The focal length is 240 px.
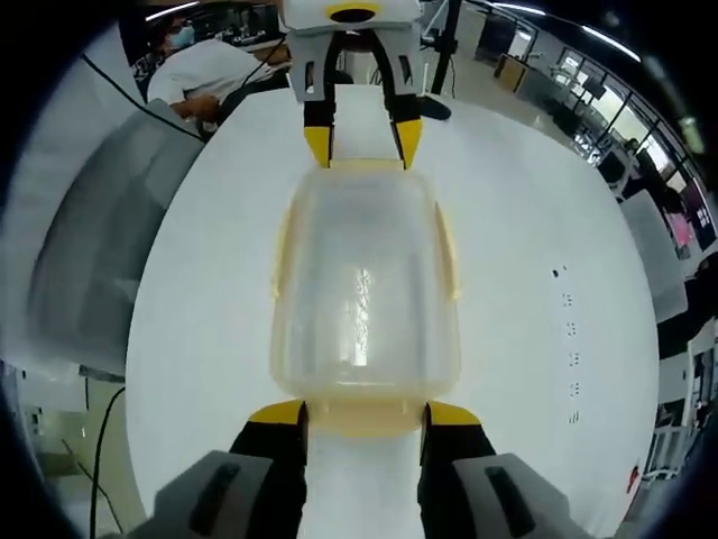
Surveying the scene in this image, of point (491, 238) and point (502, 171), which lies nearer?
point (491, 238)

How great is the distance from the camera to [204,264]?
238 mm

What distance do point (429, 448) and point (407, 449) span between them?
0.145 meters

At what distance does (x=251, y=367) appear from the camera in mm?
202

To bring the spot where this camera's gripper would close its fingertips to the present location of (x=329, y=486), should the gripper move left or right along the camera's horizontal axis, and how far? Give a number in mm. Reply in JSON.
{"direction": "left", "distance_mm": 41}

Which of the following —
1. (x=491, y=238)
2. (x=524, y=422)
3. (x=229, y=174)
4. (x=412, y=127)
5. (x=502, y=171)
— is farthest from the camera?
(x=502, y=171)

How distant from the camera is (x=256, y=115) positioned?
36.2 centimetres

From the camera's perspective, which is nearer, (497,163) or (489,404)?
(489,404)

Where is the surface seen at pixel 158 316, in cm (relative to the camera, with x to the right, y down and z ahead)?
(-24.8, 3.6, 21.1)

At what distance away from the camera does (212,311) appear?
8.63 inches

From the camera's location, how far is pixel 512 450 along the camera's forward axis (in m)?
0.176

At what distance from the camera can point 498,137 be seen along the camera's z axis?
1.223 feet

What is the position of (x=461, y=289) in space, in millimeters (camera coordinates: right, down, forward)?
(111, 3, 241)

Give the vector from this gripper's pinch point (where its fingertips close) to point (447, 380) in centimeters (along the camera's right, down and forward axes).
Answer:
(7.2, 3.4, 7.4)

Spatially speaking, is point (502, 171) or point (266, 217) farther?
point (502, 171)

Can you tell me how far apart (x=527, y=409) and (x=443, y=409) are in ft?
0.647

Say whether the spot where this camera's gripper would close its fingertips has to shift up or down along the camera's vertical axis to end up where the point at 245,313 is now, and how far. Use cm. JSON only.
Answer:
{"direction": "up", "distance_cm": 2.7}

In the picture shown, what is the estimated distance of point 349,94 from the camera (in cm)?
39.7

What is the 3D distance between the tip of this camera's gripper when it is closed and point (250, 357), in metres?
0.142

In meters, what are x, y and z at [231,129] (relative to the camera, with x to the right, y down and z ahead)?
(-0.256, -0.314, 0.343)

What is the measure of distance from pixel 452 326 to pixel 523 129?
61.7 centimetres

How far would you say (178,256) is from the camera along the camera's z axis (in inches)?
9.46

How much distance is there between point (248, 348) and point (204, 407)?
0.086 m

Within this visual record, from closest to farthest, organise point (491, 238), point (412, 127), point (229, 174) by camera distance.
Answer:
point (412, 127)
point (491, 238)
point (229, 174)

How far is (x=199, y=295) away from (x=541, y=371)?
412mm

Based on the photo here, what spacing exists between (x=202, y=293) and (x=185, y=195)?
0.614 ft

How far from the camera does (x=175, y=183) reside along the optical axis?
297mm
